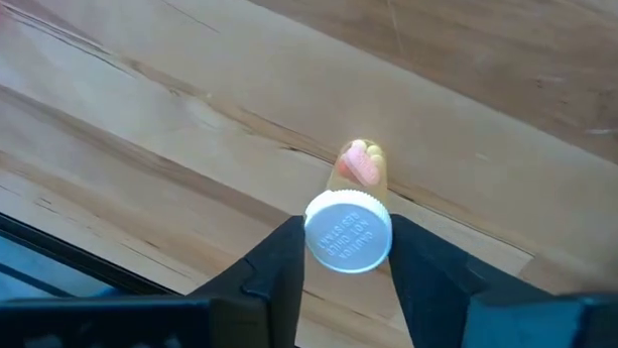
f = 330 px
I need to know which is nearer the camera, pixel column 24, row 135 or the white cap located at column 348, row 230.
white cap located at column 348, row 230
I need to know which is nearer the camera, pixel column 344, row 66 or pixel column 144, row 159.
pixel column 344, row 66
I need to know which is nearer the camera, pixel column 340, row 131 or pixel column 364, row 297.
pixel column 340, row 131
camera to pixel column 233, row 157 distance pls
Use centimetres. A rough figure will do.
17
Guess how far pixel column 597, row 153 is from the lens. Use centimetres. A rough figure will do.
13
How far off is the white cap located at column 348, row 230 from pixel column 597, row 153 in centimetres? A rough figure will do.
12
